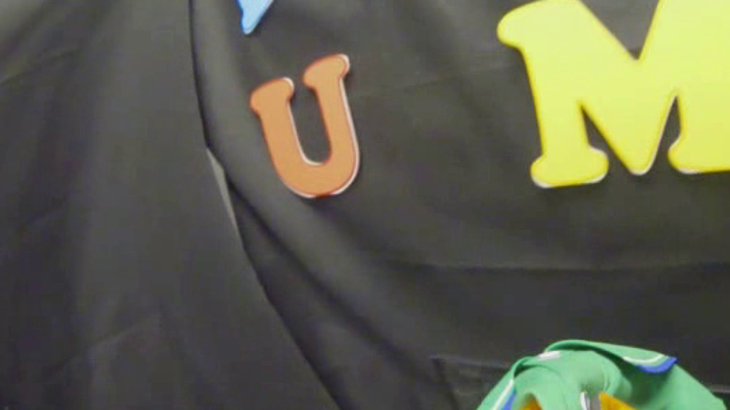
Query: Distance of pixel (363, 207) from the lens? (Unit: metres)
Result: It's 0.931 m away.
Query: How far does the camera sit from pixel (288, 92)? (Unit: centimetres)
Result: About 94.6 cm.
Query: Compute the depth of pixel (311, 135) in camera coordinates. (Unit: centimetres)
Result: Somewhere near 94.7 cm.
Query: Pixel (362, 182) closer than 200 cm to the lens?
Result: yep
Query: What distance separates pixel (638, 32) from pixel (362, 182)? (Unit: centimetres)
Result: Straight line: 59.2 cm.
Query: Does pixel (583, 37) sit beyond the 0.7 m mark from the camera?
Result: nope
